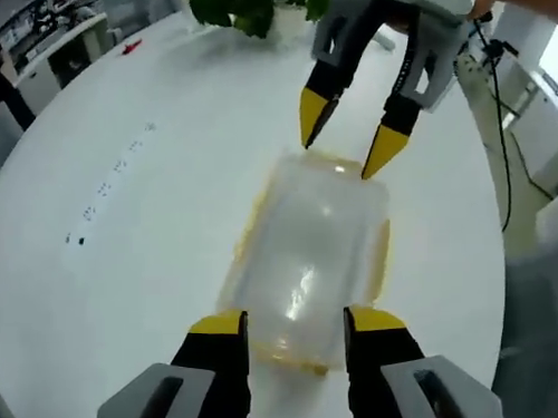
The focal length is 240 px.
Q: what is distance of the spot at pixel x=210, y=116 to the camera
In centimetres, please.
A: About 34.4 centimetres.
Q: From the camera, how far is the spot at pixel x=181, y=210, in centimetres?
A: About 26.5 centimetres.
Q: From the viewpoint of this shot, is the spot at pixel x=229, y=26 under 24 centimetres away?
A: No.
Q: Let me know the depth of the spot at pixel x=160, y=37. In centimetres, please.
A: About 56.3 centimetres.
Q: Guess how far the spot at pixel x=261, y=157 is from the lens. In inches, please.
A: About 12.0 inches.
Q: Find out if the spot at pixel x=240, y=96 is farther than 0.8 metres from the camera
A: No.
